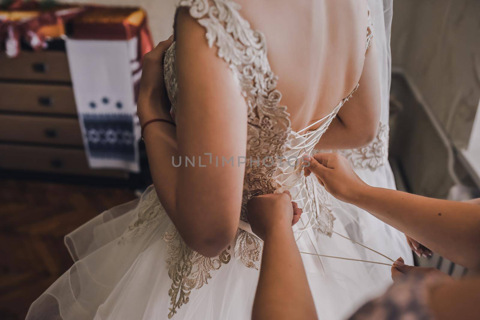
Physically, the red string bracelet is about 6 centimeters in length.
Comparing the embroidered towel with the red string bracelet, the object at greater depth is the embroidered towel.
